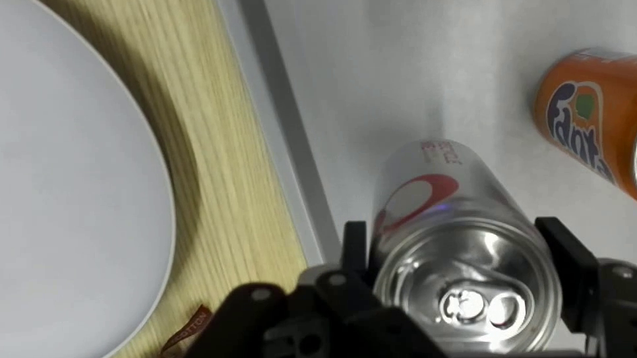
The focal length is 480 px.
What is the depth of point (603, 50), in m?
0.249
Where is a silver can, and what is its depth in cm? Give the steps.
Position in the image: (462, 264)
Opposite edges: (371, 249), (545, 244)
Span in the image = √((545 - 371)² + (249 - 244)²) = 174 px
True span ≈ 5.0 cm
Depth = focal length · true span / span in the image = 480 · 5.0 / 174 = 13.8 cm
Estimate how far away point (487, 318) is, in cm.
13.8
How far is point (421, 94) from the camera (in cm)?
26.8
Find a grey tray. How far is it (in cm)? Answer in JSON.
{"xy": [389, 62], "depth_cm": 26.1}
